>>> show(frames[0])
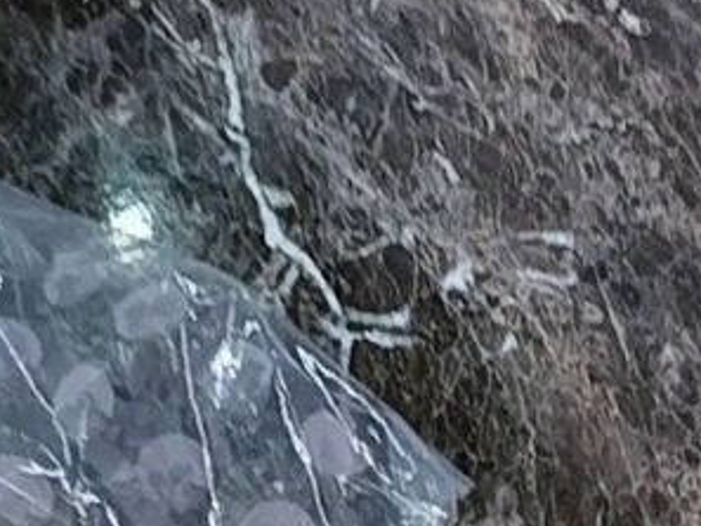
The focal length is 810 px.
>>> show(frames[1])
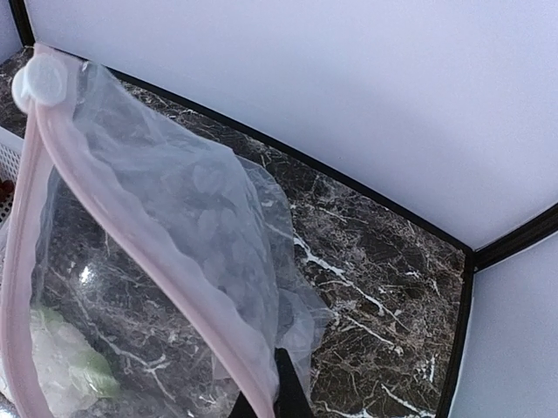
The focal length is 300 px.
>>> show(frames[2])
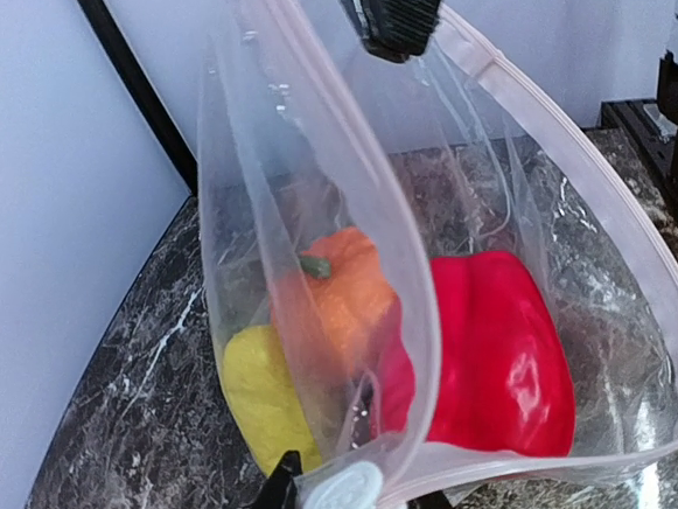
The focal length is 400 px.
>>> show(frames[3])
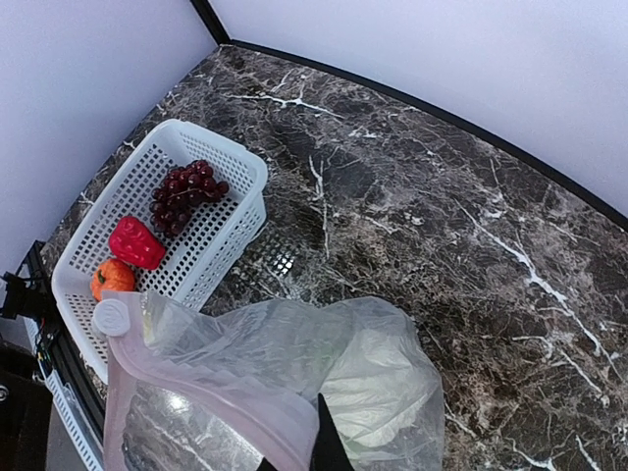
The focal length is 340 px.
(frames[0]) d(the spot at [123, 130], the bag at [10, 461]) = 140 millimeters
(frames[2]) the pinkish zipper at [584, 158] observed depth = 112 millimeters
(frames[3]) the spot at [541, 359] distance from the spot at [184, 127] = 582 millimeters
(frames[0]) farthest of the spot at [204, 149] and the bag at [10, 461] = the spot at [204, 149]
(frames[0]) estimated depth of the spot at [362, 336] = 288 millimeters
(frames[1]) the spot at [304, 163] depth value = 480 millimeters
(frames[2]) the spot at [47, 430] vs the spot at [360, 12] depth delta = 306 millimeters
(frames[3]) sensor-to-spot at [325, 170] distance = 492 millimeters
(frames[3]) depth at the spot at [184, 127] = 479 millimeters
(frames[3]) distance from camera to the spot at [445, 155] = 444 millimeters
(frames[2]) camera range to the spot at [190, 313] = 460 millimeters
